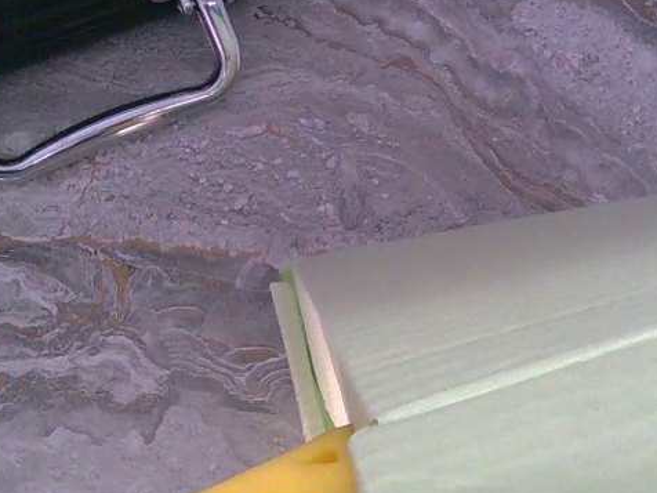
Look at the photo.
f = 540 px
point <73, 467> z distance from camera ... 17.4 centimetres.
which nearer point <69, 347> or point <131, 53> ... Point <69, 347>.
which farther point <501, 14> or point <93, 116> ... Point <501, 14>.
